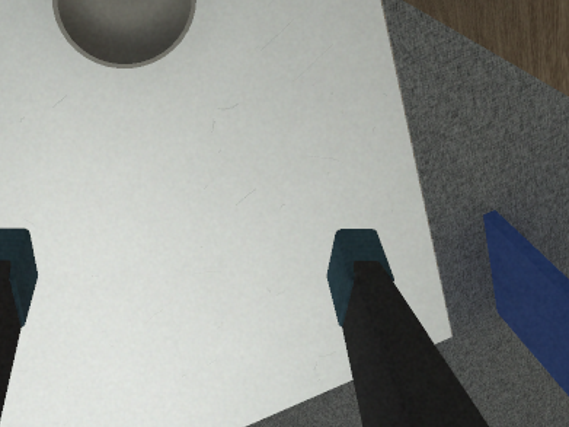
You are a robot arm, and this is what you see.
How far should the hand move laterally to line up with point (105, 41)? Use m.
0.052 meters to the left.
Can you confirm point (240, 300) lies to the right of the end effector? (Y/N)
Y.
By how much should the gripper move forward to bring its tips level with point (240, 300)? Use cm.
24.5 centimeters.
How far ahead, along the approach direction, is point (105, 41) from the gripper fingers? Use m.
0.243 meters.
